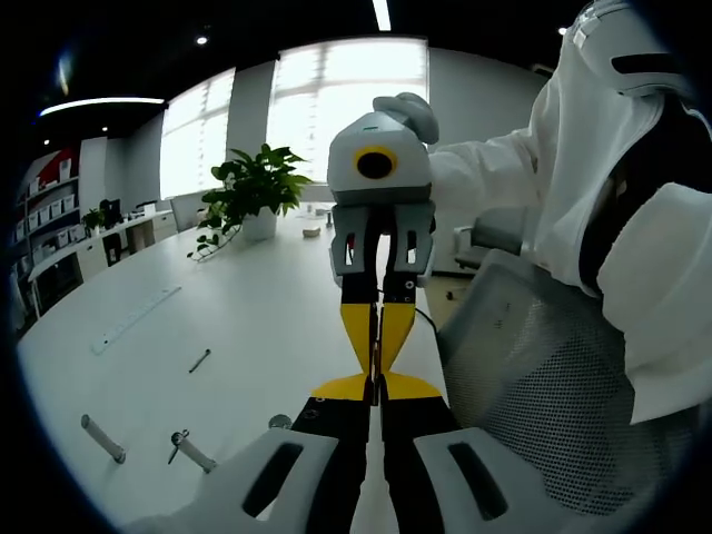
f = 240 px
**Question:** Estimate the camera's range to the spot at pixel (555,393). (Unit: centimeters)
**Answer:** Approx. 14.9 cm.

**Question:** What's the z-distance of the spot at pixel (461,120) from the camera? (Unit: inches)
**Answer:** Approx. 75.4 in.

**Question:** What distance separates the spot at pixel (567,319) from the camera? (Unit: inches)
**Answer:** Approx. 6.8 in.

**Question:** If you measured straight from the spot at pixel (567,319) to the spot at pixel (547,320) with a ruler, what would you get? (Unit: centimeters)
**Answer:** Approx. 2.6 cm.

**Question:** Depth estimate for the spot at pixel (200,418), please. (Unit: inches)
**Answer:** Approx. 6.8 in.

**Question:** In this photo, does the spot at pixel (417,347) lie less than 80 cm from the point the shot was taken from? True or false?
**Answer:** True.

